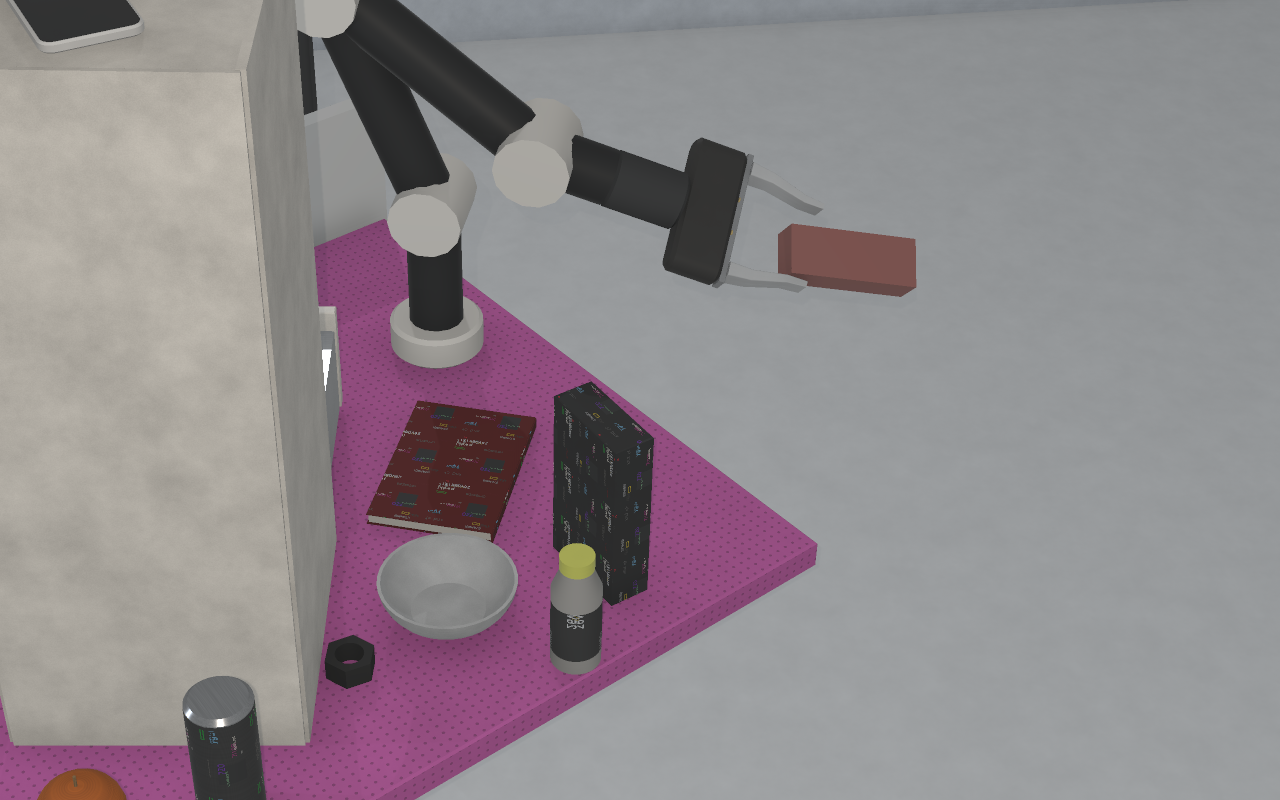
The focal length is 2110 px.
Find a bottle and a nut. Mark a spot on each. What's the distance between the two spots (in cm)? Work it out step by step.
Bottle: at (576, 611), depth ≈ 174.1 cm
Nut: at (352, 670), depth ≈ 175.5 cm
Offset across the image ≈ 19.4 cm
Depth offset = 175.5 − 174.1 = 1.4 cm
Total distance = √(offset across the image² + depth offset²) = √(19.4² + 1.4²) = 19.5 cm
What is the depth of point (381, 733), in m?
1.726
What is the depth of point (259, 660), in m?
1.653
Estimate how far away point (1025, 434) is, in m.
3.583
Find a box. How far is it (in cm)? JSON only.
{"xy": [603, 487], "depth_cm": 178.6}
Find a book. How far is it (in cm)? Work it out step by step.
Pixel: (452, 471)
Edges: (390, 461), (515, 480)
Size in the image = √((515 − 390)² + (480 − 461)²) = 126 px
Real size ≈ 12.0 cm
Depth = focal length × real size / size in the image = 2110 × 12.0 / 126 = 201.0 cm
